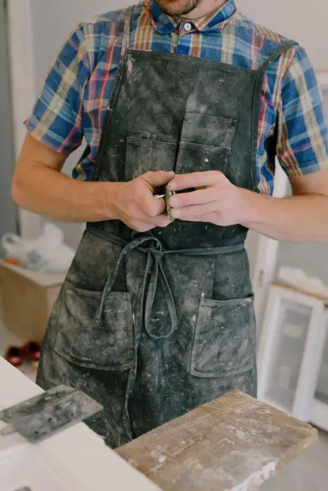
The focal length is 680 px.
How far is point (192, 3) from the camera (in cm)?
125.7
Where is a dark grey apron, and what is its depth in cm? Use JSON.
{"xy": [172, 273], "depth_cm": 132.4}
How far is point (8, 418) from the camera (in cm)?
96.7
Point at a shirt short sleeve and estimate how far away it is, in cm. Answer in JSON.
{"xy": [62, 97], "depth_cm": 135.2}
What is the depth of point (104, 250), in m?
1.357
